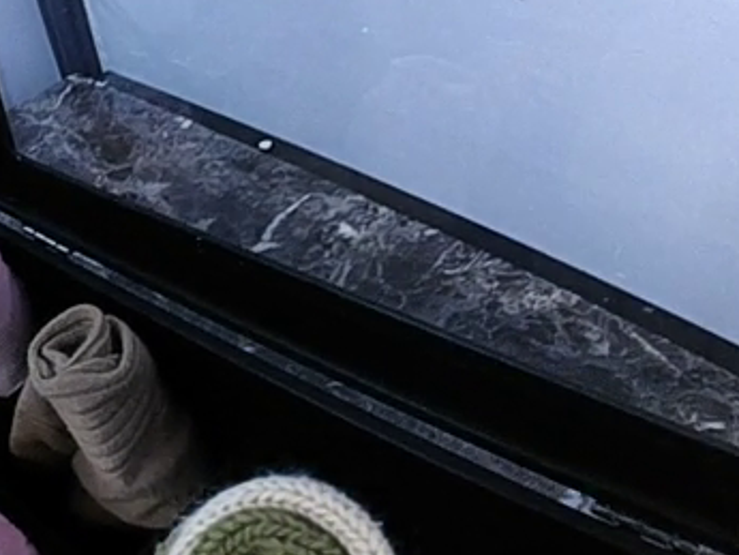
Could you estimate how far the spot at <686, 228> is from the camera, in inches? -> 11.3in
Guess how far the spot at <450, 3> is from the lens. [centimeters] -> 30.3cm
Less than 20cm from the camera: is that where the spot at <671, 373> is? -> nope
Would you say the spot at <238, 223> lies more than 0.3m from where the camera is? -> yep
